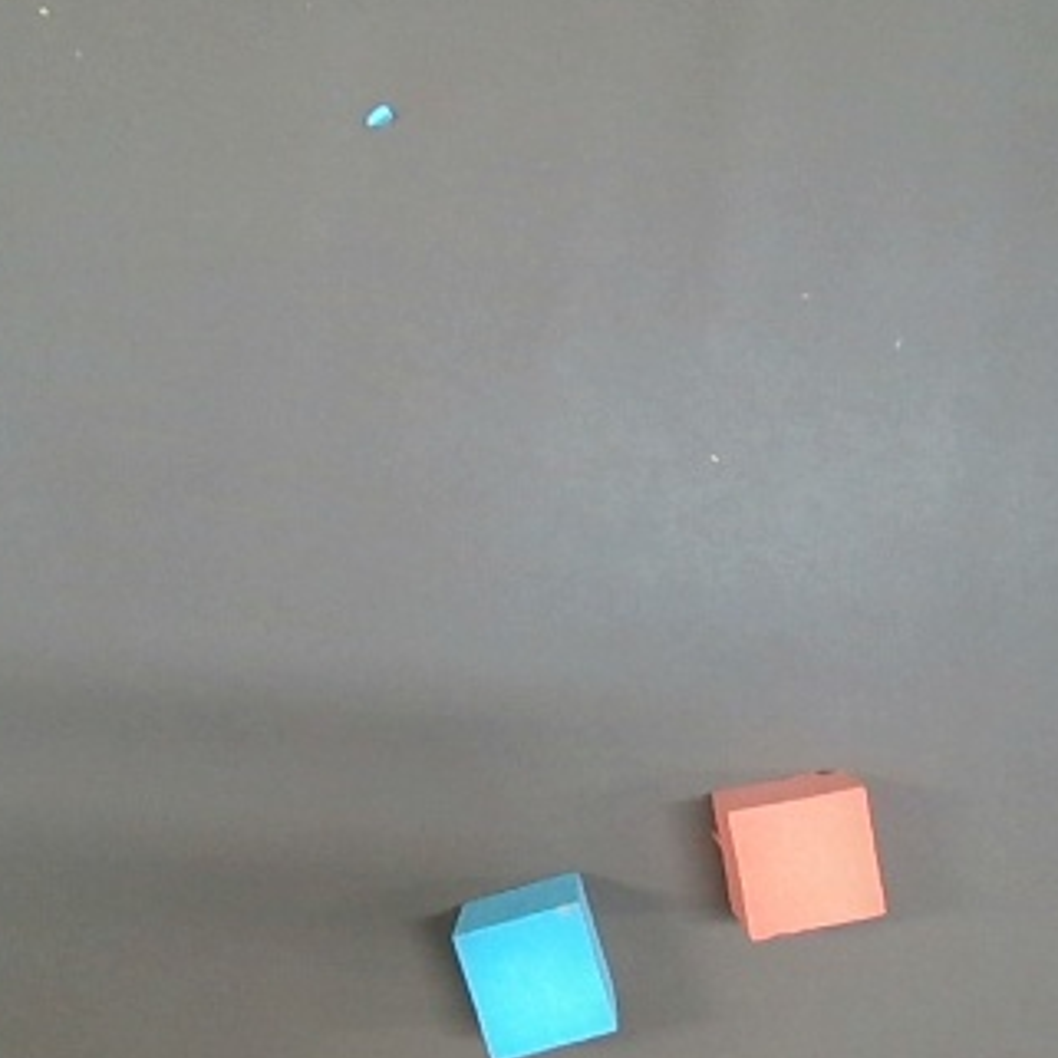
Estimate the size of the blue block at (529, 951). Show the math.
Actual span ≈ 7.0 cm
Endpoints: (513, 892), (556, 1045)
Span in pixels = √((556 - 513)² + (1045 - 892)²) = 159 px
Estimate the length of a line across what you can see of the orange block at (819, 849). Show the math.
Actual span ≈ 6.7 cm
Endpoints: (725, 867), (875, 840)
Span in pixels = √((875 - 725)² + (867 - 840)²) = 152 px
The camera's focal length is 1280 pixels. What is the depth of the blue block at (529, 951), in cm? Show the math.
Depth = focal length · actual span / span in pixels = 1280 · 7.0 / 159 = 56.4 cm
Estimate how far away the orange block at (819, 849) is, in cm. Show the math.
Depth = focal length · actual span / span in pixels = 1280 · 6.7 / 152 = 56.4 cm
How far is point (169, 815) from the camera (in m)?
0.611
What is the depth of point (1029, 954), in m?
0.623
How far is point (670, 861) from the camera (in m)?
0.617
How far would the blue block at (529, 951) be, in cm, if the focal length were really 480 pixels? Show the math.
Depth = focal length · actual span / span in pixels = 480 · 7.0 / 159 = 21.1 cm
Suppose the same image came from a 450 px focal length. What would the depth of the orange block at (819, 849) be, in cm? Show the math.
Depth = focal length · actual span / span in pixels = 450 · 6.7 / 152 = 19.8 cm
